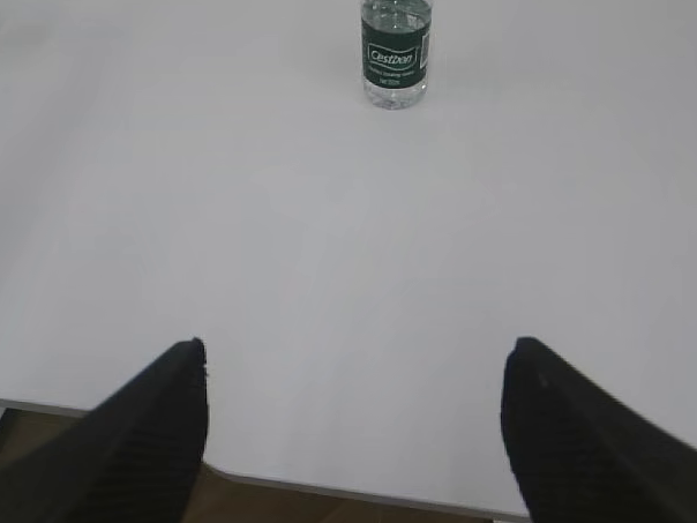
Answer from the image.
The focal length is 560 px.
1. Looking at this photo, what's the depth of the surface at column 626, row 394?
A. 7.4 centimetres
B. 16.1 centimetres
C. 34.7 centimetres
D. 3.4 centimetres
C
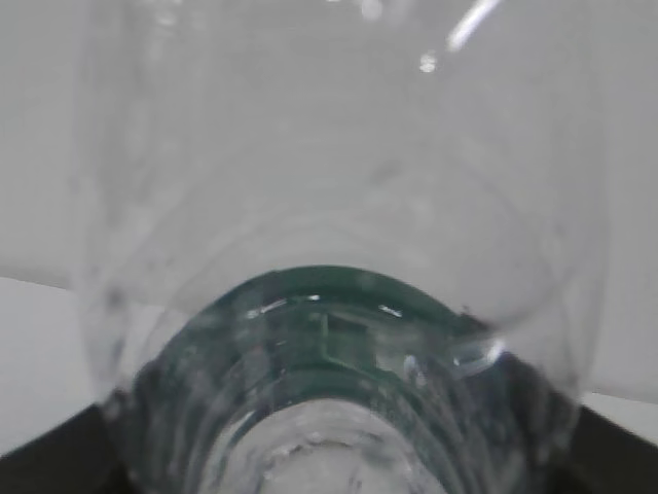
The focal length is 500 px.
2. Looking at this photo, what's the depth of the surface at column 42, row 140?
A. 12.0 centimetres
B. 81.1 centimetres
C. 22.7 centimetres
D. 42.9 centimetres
D
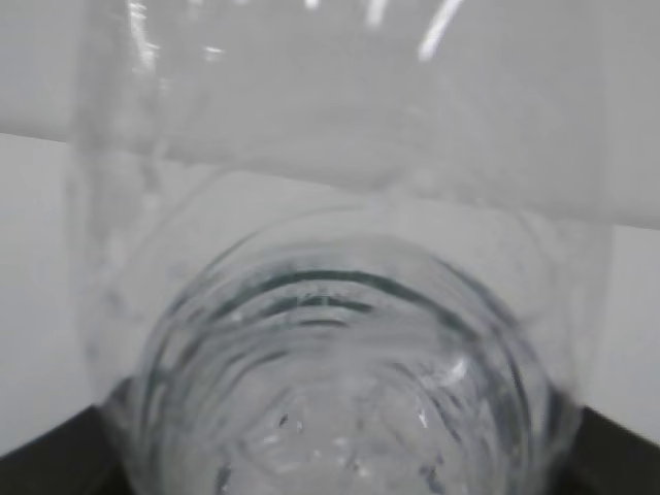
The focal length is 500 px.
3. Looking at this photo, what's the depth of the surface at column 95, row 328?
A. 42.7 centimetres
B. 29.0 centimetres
B
